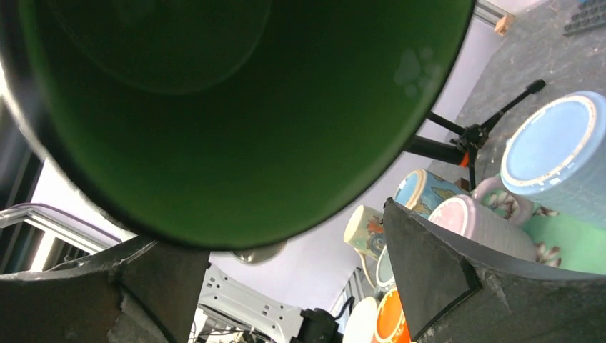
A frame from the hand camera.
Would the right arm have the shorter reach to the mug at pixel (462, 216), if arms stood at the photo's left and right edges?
Yes
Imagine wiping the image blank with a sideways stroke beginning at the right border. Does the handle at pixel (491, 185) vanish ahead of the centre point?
Yes
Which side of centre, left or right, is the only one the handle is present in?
Right
